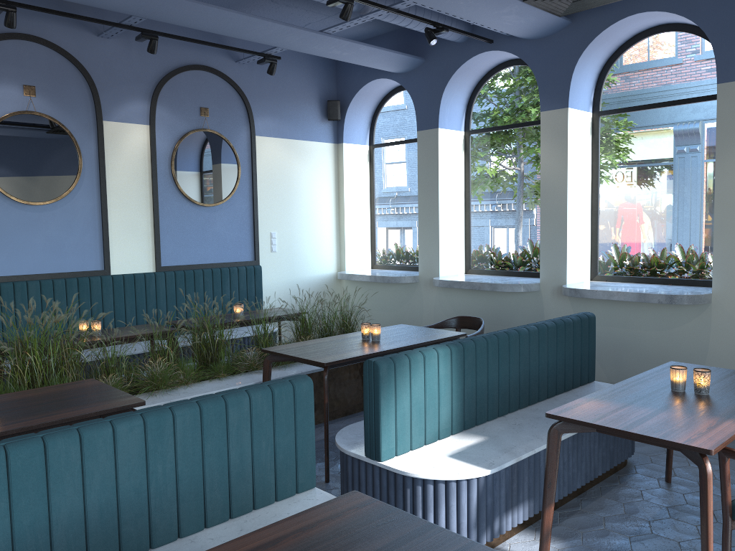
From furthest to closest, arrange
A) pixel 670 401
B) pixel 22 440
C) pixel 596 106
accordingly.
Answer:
pixel 596 106 → pixel 670 401 → pixel 22 440

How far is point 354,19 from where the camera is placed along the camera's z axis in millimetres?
5841

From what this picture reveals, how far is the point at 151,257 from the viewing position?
22.0ft

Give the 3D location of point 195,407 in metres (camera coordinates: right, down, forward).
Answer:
(-0.65, 0.50, 2.40)

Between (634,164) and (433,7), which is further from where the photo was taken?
(634,164)

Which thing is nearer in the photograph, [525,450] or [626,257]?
[525,450]

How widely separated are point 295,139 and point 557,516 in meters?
5.70

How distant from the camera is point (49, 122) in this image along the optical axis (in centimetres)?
594

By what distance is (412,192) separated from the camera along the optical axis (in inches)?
322

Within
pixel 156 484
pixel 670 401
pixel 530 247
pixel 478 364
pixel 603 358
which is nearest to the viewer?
pixel 156 484

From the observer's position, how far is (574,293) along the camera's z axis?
5.78 m

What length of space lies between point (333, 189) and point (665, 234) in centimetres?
413

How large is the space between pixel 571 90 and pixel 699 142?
122 centimetres

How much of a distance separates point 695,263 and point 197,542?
5077 mm

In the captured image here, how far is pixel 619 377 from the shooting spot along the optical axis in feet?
19.1

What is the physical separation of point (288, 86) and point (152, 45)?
83.1 inches

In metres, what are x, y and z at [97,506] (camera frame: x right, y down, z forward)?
(-0.91, 0.78, 2.15)

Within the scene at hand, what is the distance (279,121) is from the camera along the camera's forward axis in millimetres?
7744

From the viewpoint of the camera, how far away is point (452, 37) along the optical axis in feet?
21.8

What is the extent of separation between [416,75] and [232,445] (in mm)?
5781

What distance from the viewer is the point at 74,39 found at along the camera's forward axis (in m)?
6.07

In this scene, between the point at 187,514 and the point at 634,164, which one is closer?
the point at 187,514

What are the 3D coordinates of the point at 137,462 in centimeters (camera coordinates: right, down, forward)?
(-81, 66, 224)
